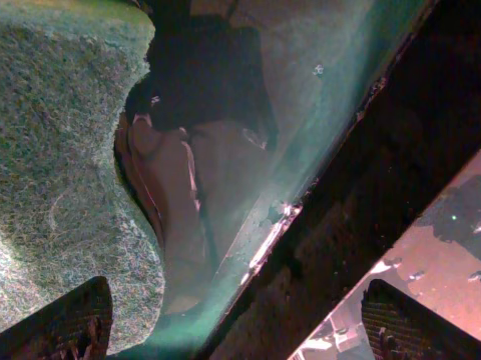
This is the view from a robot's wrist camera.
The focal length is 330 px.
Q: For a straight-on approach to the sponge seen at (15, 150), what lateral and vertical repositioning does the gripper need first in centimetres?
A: 6.4 centimeters left, 3.8 centimeters up
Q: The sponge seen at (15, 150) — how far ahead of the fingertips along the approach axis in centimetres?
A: 1.9 centimeters
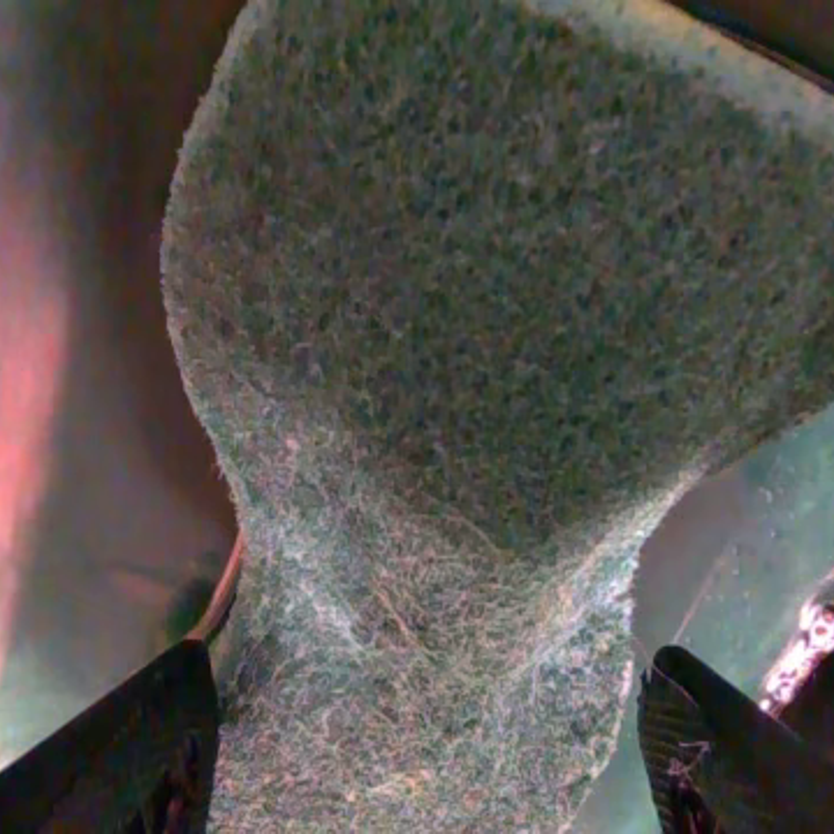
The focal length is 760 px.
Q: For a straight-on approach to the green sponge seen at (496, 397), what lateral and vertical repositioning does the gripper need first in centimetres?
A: 0.8 centimeters right, 4.2 centimeters up
